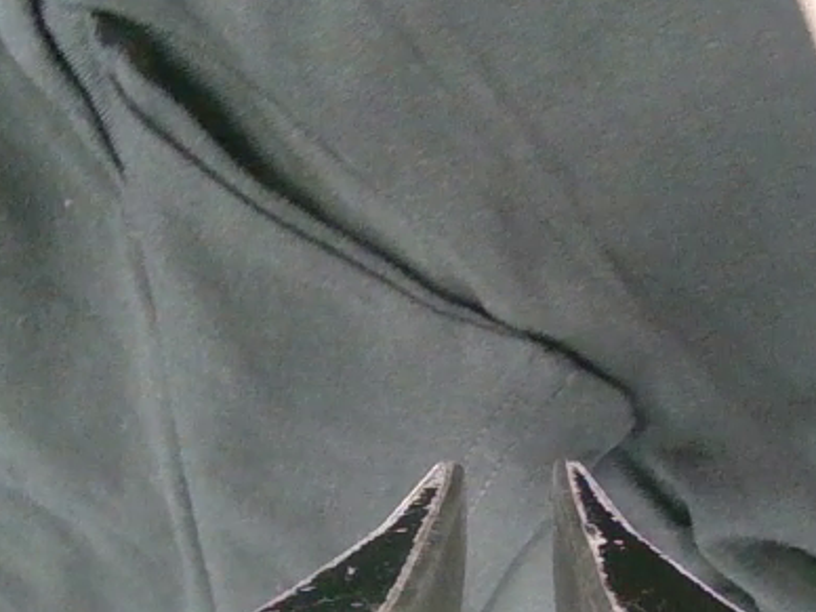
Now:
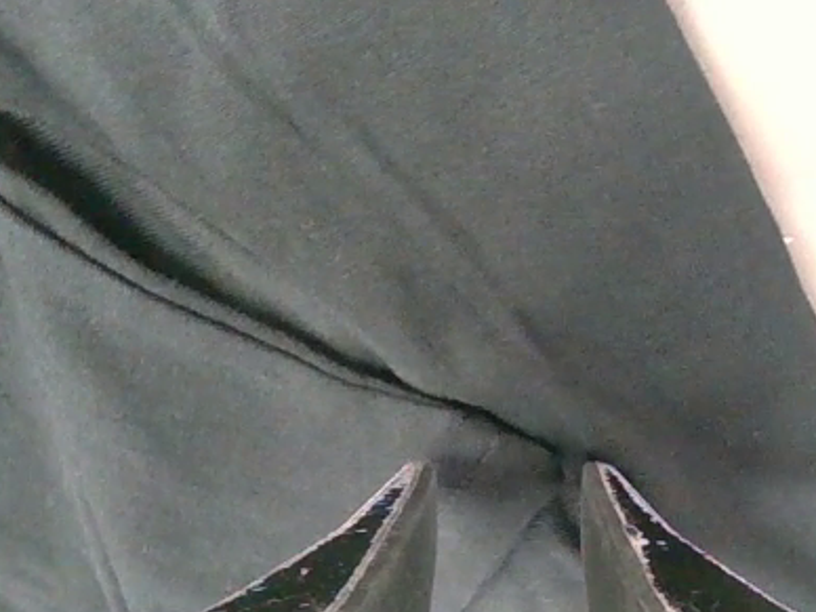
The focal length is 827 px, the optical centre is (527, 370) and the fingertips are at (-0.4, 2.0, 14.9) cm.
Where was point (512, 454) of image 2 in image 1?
[585, 393]
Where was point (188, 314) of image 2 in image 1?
[294, 233]
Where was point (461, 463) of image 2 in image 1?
[535, 399]
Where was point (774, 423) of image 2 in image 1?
out of view
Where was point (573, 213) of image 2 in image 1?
[673, 152]
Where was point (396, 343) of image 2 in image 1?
[489, 273]
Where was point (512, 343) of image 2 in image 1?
[599, 280]
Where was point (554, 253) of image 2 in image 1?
[650, 191]
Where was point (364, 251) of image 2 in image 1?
[469, 180]
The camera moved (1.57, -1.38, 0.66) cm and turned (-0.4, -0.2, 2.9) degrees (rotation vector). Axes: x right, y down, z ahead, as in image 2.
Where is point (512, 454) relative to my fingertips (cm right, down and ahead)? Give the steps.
Same point in image 1: (585, 393)
Lens distortion: small
Corrected for the turn = (585, 393) rotated by (0.4, 0.2, -2.9) degrees = (589, 384)
Disparity in x = 589 - 512 = 77 px
Pixels from centre = 589 - 527 = 62 px
Depth = (focal length * move right - pixels from centre * move ahead) / disparity = (827 * 1.57 - 62 * 0.66) / 77 = (1298.39 - 40.92) / 77 = 1257.47 / 77 = 16.3 cm
Right of the camera = (x - centre x) * depth / focal length = (512 - 527) * 16.3 / 827 = -0.3 cm
Down from the camera = (y - centre y) * depth / focal length = (454 - 370) * 16.3 / 827 = 1.7 cm
Offset = (right, down, depth) - fingertips = (-0.3, 1.7, 16.3) - (-0.4, 2.0, 14.9) = (0.1, -0.3, 1.4) cm
Between the fingers? maybe
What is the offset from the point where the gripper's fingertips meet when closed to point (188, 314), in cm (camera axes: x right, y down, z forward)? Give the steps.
Same point in image 1: (294, 233)
Lens distortion: small
Corrected for the turn = (294, 233) rotated by (0.4, 0.2, -2.9) degrees = (290, 239)
Disparity in x = 290 - 188 = 102 px
Pixels from centre = 290 - 527 = -237 px
Depth = (focal length * move right - pixels from centre * move ahead) / disparity = (827 * 1.57 - (-237) * 0.66) / 102 = (1298.39 - (-156.42)) / 102 = 1454.81 / 102 = 14.3 cm
Right of the camera = (x - centre x) * depth / focal length = (188 - 527) * 14.3 / 827 = -5.9 cm
Down from the camera = (y - centre y) * depth / focal length = (314 - 370) * 14.3 / 827 = -1.0 cm
Offset = (right, down, depth) - fingertips = (-5.9, -1.0, 14.3) - (-0.4, 2.0, 14.9) = (-5.5, -3.0, -0.6) cm
Between the fingers? no
